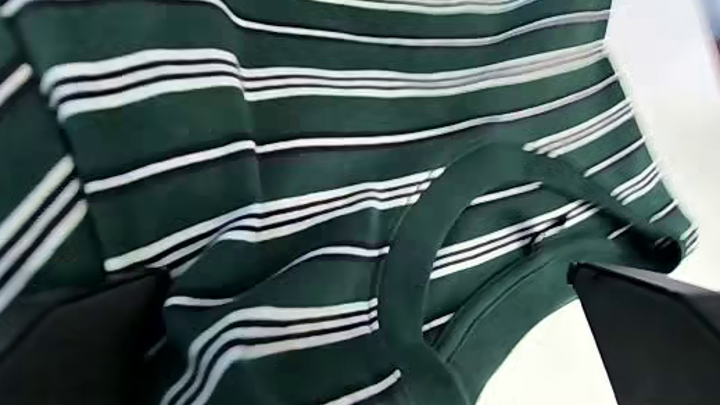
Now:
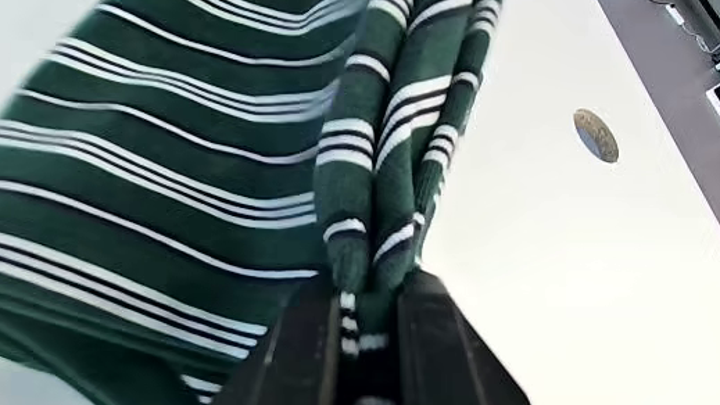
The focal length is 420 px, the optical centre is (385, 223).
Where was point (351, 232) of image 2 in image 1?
moved
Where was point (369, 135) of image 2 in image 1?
moved
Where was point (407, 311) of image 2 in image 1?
on the gripper
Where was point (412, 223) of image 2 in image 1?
moved
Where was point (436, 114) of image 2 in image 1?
moved
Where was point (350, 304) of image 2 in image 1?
moved
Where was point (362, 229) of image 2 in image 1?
moved
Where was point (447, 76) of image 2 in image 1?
moved
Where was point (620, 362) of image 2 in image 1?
out of view
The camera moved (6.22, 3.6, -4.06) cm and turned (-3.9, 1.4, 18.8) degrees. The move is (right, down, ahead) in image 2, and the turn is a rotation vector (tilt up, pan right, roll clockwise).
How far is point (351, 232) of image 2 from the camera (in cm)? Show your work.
Match in image 1: it moved, so can't triangulate
Depth ~ 8.4 cm
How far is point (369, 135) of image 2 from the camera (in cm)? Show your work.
Match in image 1: it moved, so can't triangulate
Depth ~ 9.4 cm
